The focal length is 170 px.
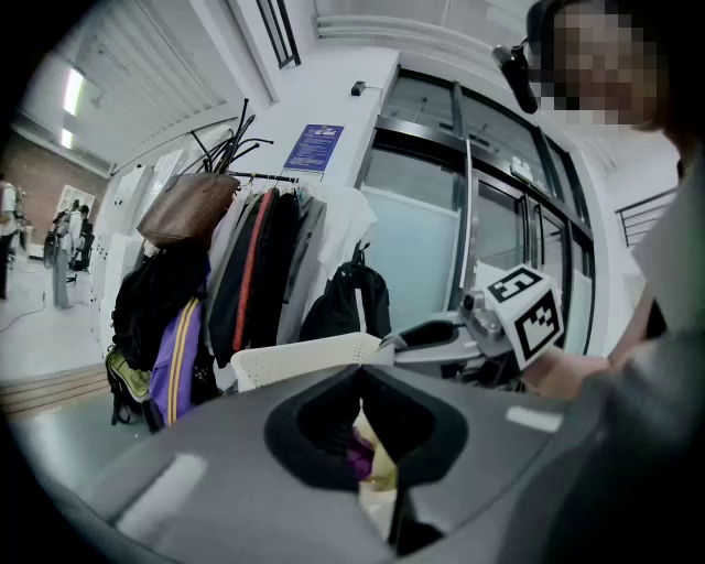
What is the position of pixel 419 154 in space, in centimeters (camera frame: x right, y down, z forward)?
(61.2, -124.2, 134.8)

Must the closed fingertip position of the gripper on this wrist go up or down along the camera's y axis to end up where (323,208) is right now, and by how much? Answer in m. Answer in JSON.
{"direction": "up", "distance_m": 0.340}

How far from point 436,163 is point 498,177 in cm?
69.7

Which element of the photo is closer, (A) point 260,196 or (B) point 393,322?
(A) point 260,196

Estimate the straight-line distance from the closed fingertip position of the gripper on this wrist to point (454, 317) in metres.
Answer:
0.144

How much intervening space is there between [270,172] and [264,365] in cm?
119.0

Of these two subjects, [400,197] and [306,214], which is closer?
[306,214]

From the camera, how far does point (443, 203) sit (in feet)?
4.327

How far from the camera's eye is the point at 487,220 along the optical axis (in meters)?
1.219

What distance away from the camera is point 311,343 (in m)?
0.315

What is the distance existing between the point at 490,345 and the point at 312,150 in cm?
131.4

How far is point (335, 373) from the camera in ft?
0.286

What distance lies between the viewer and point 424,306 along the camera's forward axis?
47.79 inches

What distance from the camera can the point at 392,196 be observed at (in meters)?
1.287

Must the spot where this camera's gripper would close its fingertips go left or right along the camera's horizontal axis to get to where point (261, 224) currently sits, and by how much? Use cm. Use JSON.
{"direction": "left", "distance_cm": 35.6}

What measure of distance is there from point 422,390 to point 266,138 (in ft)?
5.418

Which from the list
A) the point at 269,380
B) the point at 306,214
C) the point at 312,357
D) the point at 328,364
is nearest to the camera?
the point at 269,380

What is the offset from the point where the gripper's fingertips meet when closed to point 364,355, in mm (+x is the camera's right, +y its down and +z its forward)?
(13, 162, 345)

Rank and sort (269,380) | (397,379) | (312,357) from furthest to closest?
(312,357) → (269,380) → (397,379)

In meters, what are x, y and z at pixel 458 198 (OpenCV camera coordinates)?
(0.933, -0.752, 1.293)

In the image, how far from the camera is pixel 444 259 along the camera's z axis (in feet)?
4.054

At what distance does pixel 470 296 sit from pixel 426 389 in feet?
0.503

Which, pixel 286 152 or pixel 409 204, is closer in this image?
pixel 286 152

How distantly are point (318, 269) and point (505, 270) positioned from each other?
1.549 metres

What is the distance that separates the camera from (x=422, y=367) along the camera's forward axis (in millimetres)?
150

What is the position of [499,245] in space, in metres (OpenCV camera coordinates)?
(1.274, -0.319, 1.200)

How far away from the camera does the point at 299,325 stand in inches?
22.60
